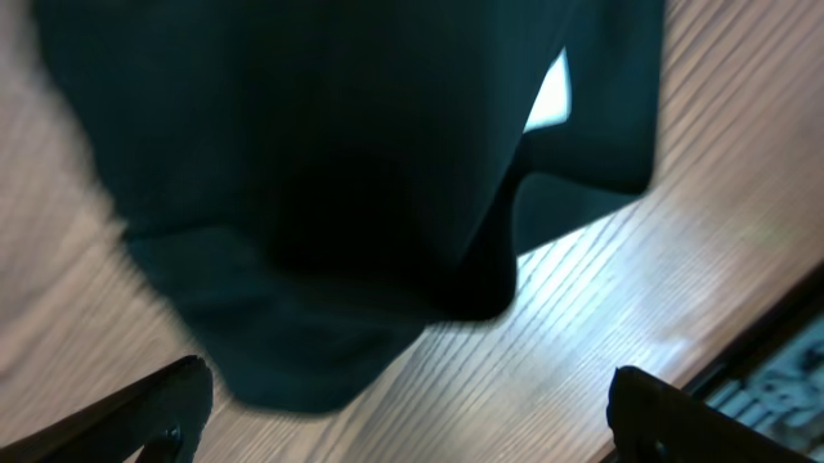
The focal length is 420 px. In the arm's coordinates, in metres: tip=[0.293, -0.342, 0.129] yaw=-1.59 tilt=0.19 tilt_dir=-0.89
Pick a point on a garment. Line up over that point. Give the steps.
Garment: pixel (330, 180)
Spot straight below the gripper: (375, 218)
Offset right in the image ≈ -0.022 m
Offset up in the image ≈ 0.020 m
Image right, in the arm's axes = (cos(yaw), sin(yaw)) = (cos(-1.59), sin(-1.59)) = (-0.019, -1.000)
Image up, in the arm's axes = (-sin(yaw), cos(yaw)) = (1.000, -0.019)
Move = offset right × image right + offset up × image up = -0.022 × (-0.019, -1.000) + 0.020 × (1.000, -0.019) = (0.020, 0.022) m
Target = tip + move = (0.293, -0.342) + (0.020, 0.022) = (0.313, -0.320) m
Distance to move = √(0.020² + 0.022²) = 0.030 m
Lined up to begin with (within 0.02 m)? 0.030 ≥ 0.02, so no
